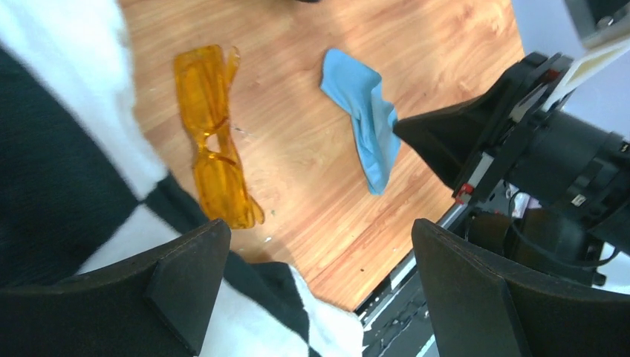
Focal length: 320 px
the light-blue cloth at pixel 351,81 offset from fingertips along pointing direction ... 8 in
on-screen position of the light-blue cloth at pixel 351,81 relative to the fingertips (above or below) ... Above
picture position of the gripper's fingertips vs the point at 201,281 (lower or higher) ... Higher
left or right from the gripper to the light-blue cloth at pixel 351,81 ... Right
